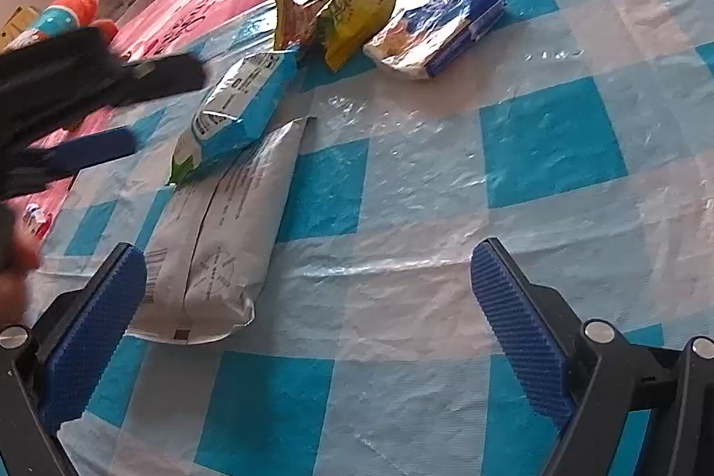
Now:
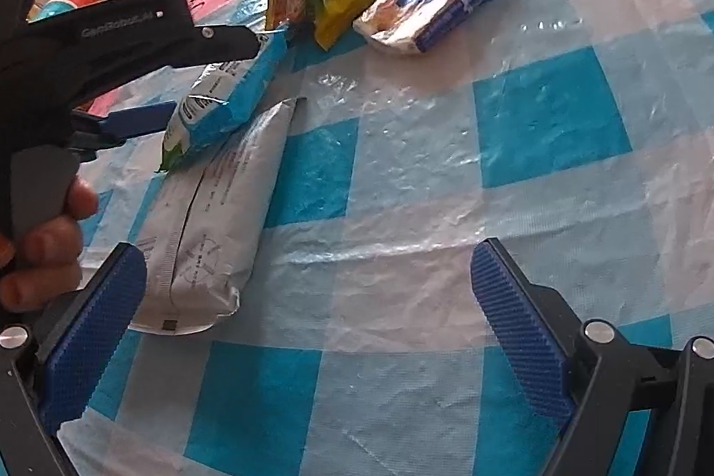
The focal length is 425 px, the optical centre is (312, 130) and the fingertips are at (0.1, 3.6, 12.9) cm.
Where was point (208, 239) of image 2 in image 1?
[222, 251]
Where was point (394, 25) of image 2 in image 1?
[404, 50]
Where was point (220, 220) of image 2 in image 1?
[235, 233]
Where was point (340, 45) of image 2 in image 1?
[349, 68]
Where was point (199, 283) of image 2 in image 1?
[214, 294]
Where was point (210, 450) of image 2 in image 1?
[221, 457]
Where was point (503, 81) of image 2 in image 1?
[508, 108]
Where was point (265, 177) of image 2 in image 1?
[278, 194]
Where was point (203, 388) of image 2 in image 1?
[214, 396]
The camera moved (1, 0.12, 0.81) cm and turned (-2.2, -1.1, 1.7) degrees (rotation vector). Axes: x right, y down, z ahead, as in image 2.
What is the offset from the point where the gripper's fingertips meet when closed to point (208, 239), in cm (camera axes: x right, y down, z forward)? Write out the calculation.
In image 1: (222, 251)
Lens distortion: small
Without the rotation = (222, 251) rotated by (2.2, 1.1, -1.7) degrees = (235, 236)
Shift in x = 235 - 208 = 27 px
Pixels from centre = 235 - 312 = -77 px
Depth = (focal length * move right - pixels from centre * move ahead) / shift = (425 * 1 - (-77) * 0.81) / 27 = (425 - (-62.37)) / 27 = 487.37 / 27 = 18.1 cm
Right of the camera ~ -4.6 cm
Down from the camera ~ 4.8 cm
Offset = (right, down, depth) - fingertips = (-4.6, 4.8, 18.1) - (0.1, 3.6, 12.9) = (-4.7, 1.2, 5.2) cm
Is that point where the fingertips would close? no
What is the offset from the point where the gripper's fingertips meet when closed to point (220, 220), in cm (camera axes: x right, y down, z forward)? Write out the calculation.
In image 1: (235, 233)
Lens distortion: small
Without the rotation = (235, 233) rotated by (2.2, 1.1, -1.7) degrees = (247, 218)
Shift in x = 247 - 220 = 27 px
Pixels from centre = 247 - 312 = -65 px
Depth = (focal length * move right - pixels from centre * move ahead) / shift = (425 * 1 - (-65) * 0.81) / 27 = (425 - (-52.65)) / 27 = 477.65 / 27 = 17.7 cm
Right of the camera ~ -4.0 cm
Down from the camera ~ 3.9 cm
Offset = (right, down, depth) - fingertips = (-4.0, 3.9, 17.7) - (0.1, 3.6, 12.9) = (-4.1, 0.3, 4.8) cm
Is that point where the fingertips would close? no
